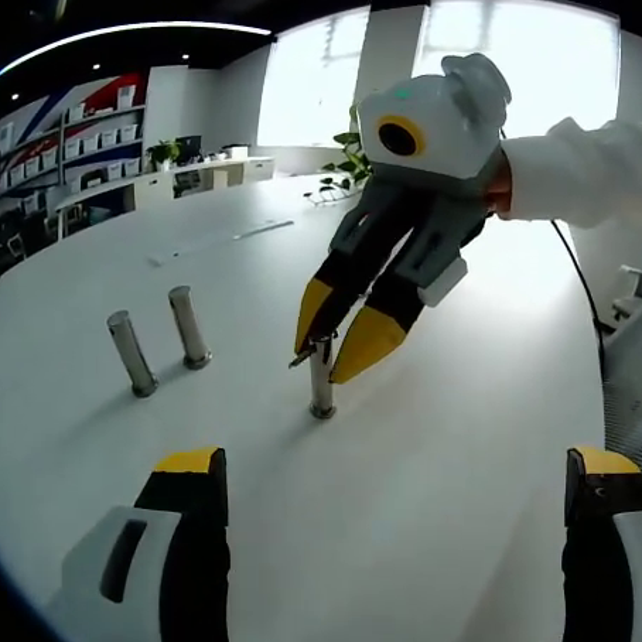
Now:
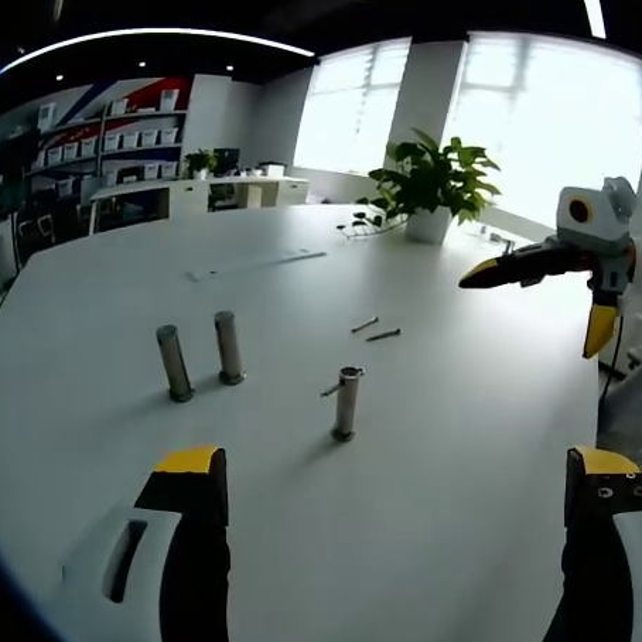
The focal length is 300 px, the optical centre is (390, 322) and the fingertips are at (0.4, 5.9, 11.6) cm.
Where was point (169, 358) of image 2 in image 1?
[125, 349]
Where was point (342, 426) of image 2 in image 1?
[321, 402]
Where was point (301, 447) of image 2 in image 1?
[280, 429]
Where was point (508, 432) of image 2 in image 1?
[503, 391]
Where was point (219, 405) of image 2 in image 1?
[186, 393]
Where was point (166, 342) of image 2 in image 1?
[120, 332]
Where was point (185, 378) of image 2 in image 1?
[146, 369]
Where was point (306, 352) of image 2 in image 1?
[274, 323]
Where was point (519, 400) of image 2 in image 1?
[511, 356]
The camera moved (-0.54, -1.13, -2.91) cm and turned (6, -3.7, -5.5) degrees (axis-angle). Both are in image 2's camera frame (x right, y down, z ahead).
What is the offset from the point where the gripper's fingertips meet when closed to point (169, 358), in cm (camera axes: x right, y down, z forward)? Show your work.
In image 1: (125, 349)
Lens distortion: too large to triangulate
Depth by eye ~ 18.8 cm
Right of the camera ~ -17.4 cm
Down from the camera ~ 2.8 cm
Offset = (right, down, depth) - fingertips = (-17.4, 2.8, 18.8) - (0.4, 5.9, 11.6) = (-17.8, -3.1, 7.2) cm
Between the fingers? no
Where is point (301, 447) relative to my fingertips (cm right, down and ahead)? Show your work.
In image 1: (280, 429)
Lens distortion: too large to triangulate
Depth by eye ~ 20.5 cm
Right of the camera ~ -6.7 cm
Down from the camera ~ 9.4 cm
Offset = (right, down, depth) - fingertips = (-6.7, 9.4, 20.5) - (0.4, 5.9, 11.6) = (-7.1, 3.5, 8.9) cm
Between the fingers? no
